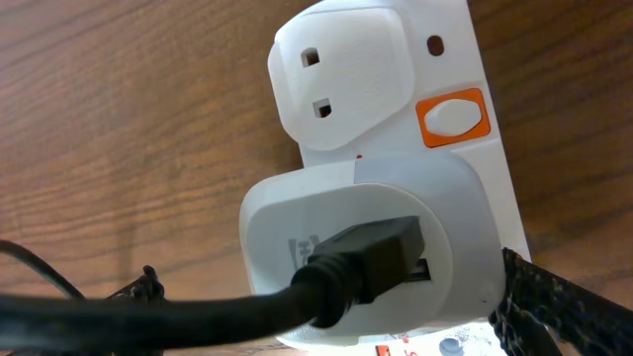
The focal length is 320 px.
Is the separation between the white adapter seen at 316,210 and the tool tip below 1.6 cm? no
Is the separation between the orange switch seen at 452,117 and the tool tip below 17 cm? yes
